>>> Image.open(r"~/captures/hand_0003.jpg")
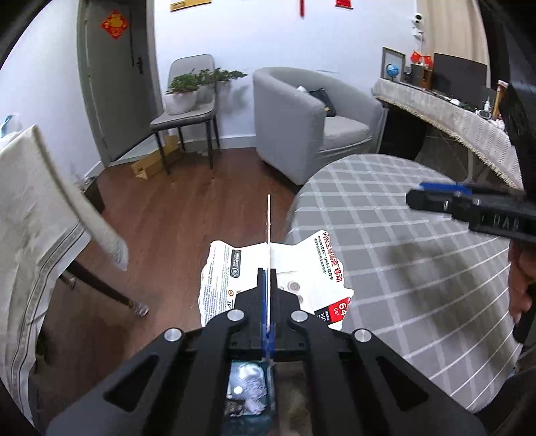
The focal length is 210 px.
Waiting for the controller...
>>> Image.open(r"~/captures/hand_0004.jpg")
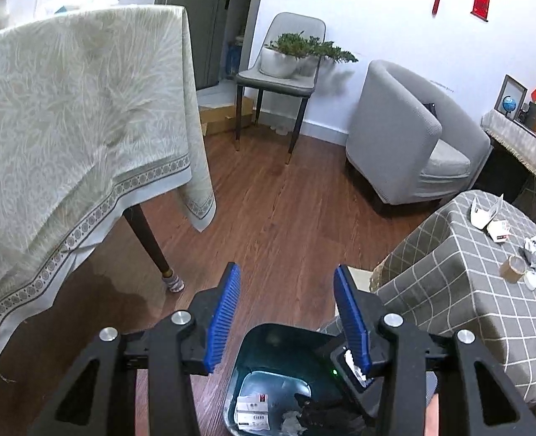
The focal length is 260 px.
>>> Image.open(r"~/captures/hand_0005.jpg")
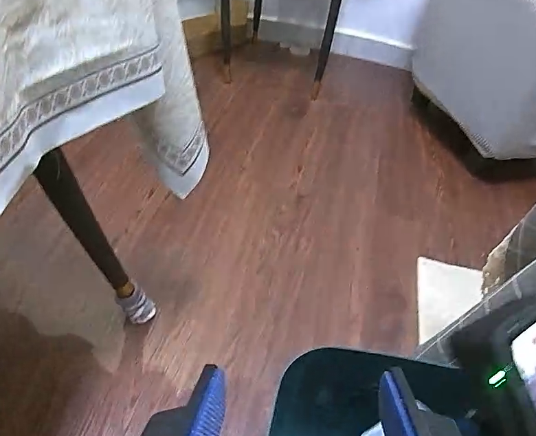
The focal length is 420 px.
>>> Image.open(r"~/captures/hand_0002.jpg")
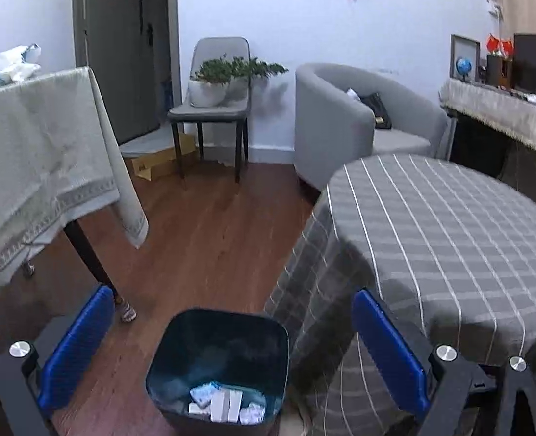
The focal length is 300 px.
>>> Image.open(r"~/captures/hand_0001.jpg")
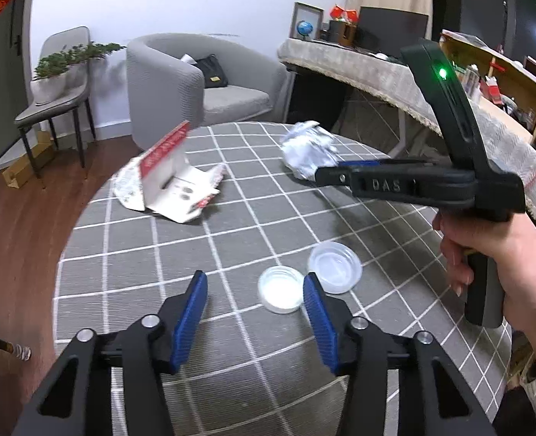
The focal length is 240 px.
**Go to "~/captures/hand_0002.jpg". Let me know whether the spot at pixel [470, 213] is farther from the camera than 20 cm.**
Yes.

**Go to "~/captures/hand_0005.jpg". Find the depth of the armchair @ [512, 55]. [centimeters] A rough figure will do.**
87 cm.

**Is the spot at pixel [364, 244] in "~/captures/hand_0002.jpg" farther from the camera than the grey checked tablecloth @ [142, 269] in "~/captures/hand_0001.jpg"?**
Yes.

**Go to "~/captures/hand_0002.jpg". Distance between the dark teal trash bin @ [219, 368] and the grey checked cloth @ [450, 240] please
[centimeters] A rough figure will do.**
57 cm.

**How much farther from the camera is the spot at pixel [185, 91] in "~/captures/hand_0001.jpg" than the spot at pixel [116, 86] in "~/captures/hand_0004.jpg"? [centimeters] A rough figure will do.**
43 cm.

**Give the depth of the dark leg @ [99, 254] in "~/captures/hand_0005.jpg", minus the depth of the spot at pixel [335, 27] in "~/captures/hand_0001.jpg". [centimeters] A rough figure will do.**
-65 cm.

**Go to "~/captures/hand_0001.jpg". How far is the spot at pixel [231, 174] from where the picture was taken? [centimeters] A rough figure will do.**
24 cm.

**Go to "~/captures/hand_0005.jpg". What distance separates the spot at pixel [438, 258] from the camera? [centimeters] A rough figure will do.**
87 cm.

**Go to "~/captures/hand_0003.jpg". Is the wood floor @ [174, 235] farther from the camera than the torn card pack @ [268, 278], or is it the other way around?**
The wood floor.

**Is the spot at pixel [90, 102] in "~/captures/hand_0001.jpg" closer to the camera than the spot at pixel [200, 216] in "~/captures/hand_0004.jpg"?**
No.

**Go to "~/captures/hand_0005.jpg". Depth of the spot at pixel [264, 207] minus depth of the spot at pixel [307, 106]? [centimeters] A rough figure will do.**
-37 cm.

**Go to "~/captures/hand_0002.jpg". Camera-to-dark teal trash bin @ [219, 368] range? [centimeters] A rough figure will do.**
66 cm.

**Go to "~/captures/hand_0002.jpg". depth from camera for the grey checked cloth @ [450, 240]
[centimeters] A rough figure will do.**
35 cm.

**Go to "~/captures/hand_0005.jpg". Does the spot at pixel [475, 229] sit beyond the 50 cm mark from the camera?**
Yes.

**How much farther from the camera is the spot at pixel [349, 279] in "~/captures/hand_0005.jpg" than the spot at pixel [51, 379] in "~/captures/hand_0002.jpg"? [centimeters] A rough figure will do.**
76 cm.

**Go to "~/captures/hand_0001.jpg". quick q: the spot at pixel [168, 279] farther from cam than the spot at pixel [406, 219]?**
No.

